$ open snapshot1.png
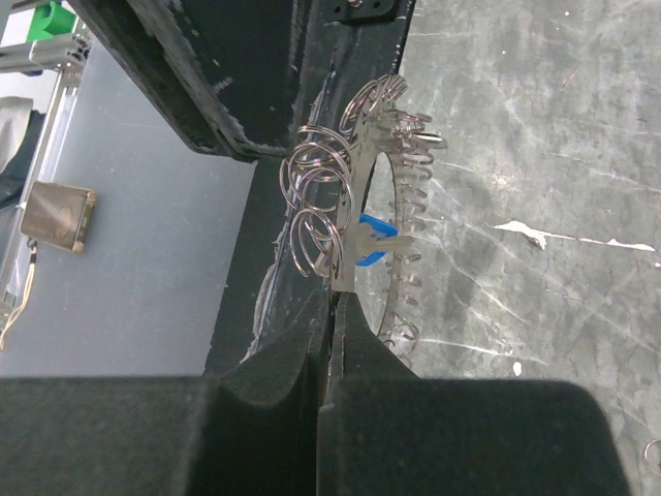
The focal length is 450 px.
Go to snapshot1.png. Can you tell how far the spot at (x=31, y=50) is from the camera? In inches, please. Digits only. 27.2
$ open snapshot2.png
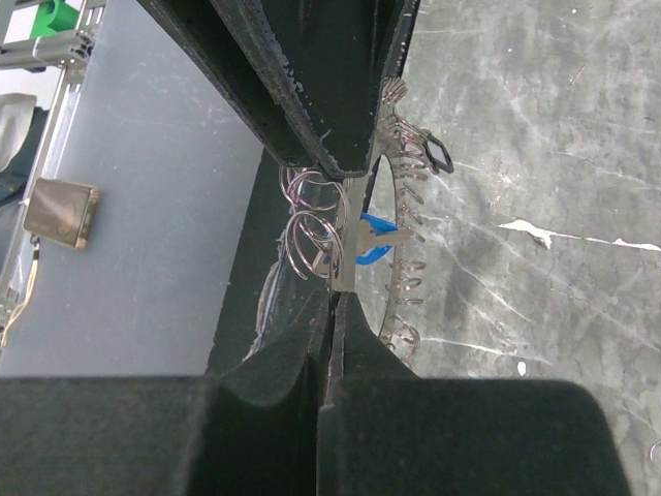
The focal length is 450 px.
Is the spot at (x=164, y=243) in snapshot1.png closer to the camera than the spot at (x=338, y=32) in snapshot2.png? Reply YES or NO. NO
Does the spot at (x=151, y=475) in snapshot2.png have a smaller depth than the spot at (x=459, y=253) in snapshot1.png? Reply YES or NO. YES
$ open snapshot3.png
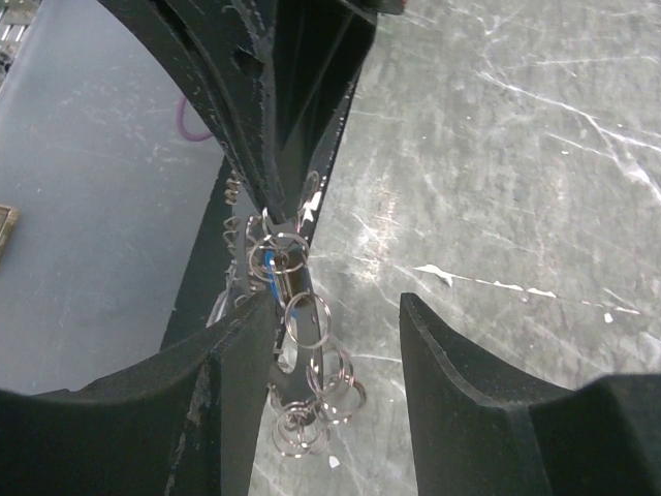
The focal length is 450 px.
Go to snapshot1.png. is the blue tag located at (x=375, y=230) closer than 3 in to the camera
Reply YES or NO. NO
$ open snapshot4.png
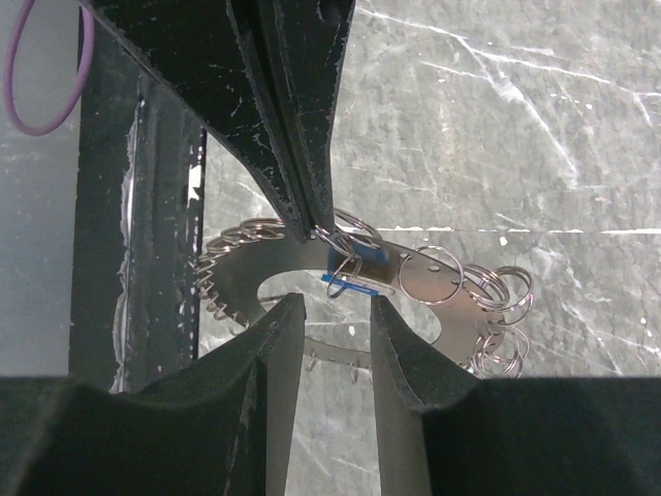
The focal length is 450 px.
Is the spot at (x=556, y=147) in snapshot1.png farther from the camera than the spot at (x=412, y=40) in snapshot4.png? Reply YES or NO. NO
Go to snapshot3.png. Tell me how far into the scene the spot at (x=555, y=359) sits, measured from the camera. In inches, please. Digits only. 13.2
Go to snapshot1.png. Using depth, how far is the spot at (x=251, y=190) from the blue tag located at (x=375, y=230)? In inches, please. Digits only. 10.5
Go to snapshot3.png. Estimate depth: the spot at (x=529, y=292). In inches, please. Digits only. 13.9
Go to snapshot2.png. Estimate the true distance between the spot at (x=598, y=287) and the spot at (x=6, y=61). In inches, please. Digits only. 36.1
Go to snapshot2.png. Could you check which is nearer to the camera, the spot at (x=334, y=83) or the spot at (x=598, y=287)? spot at (x=334, y=83)
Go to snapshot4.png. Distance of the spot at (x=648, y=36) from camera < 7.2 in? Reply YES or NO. NO
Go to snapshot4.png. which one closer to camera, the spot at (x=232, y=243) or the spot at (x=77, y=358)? spot at (x=232, y=243)
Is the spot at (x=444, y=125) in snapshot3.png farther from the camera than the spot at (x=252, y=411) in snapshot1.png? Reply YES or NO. YES
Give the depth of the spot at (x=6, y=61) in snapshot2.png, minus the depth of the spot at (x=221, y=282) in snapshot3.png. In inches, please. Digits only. 12.6
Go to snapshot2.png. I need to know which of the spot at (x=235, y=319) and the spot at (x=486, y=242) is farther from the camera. spot at (x=235, y=319)
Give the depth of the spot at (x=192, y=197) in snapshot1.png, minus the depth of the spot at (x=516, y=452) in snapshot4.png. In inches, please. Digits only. 16.8
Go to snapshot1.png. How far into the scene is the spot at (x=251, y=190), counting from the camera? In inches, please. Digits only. 16.2
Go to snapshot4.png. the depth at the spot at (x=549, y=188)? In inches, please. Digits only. 13.8
